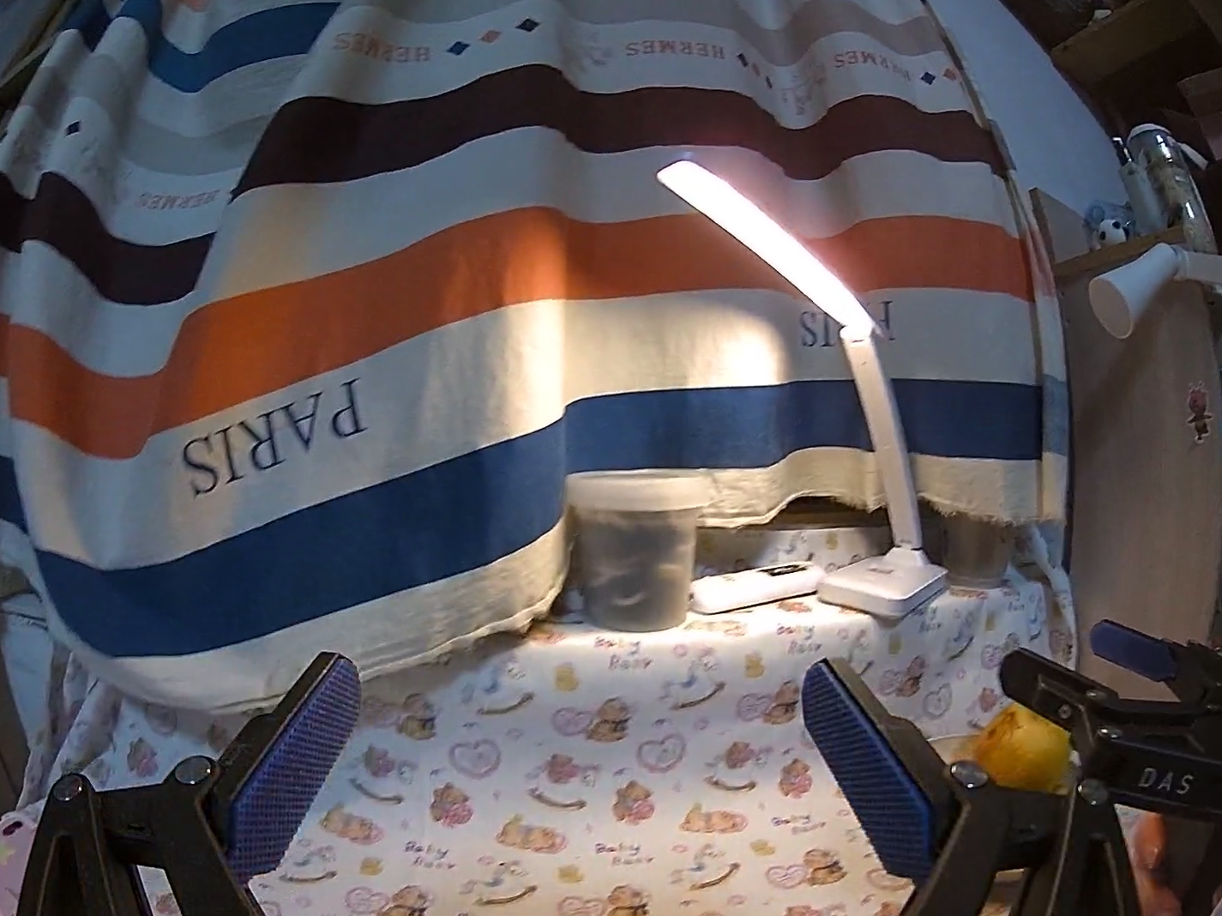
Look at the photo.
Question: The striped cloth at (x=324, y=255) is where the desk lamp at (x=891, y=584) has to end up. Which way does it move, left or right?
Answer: left

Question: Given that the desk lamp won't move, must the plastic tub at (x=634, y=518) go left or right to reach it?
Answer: right

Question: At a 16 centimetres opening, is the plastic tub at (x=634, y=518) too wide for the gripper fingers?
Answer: No.

